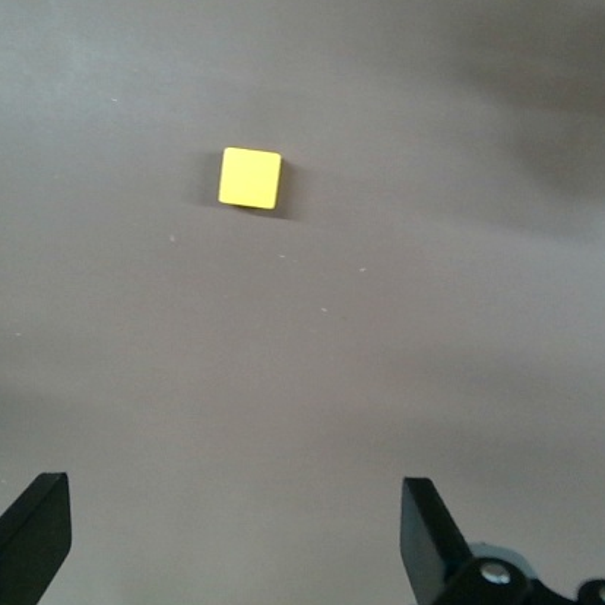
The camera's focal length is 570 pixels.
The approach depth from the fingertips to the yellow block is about 14.3 in.
